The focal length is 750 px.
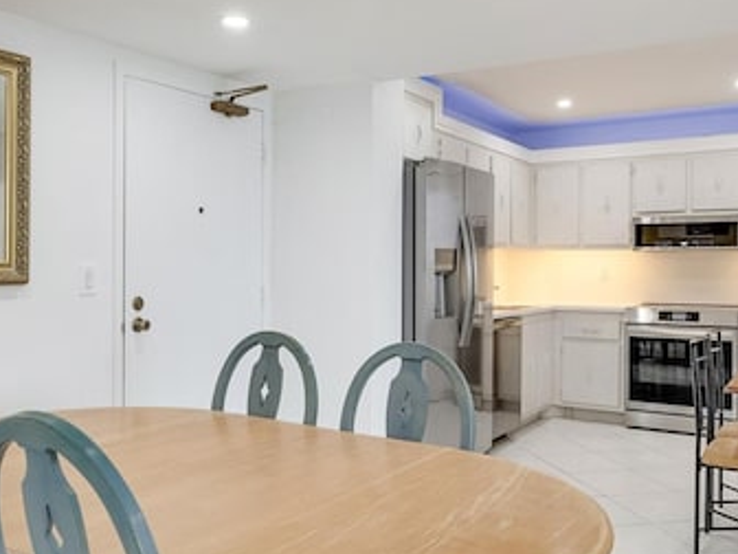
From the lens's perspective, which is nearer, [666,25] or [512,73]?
[666,25]

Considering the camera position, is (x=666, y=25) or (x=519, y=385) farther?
(x=519, y=385)

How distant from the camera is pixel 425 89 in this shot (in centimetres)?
457

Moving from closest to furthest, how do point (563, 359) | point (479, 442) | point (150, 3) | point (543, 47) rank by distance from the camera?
1. point (150, 3)
2. point (543, 47)
3. point (479, 442)
4. point (563, 359)

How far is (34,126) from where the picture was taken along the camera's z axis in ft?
9.87

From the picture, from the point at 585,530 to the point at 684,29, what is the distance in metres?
2.30

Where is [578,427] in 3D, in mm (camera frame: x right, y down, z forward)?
(1612, 1159, 5845)

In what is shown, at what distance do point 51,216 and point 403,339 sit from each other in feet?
6.51

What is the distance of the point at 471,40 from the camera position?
3254 mm

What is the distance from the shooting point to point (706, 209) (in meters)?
5.82

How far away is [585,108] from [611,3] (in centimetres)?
328

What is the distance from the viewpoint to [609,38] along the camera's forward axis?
10.5ft

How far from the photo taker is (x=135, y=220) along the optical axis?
3.44 meters

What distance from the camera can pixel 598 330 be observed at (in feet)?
19.5

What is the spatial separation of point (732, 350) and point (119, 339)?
4.35 m

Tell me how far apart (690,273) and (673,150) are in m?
1.03

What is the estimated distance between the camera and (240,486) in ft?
5.93

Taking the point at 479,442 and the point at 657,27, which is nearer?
the point at 657,27

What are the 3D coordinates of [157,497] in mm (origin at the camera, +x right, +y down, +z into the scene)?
(-489, 508, 1725)

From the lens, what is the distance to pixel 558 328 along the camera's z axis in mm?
6112

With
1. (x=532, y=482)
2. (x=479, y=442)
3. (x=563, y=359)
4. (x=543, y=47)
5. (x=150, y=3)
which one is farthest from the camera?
(x=563, y=359)

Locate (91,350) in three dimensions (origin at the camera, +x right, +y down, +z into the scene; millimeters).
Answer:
(-1202, 318, 3230)

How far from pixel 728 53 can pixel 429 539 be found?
3.99m
